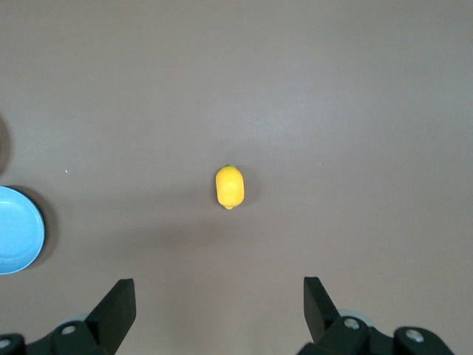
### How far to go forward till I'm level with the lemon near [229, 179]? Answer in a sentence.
Along the tool axis, the lemon near [229, 179] sits beyond the tool tip by 16.3 inches.

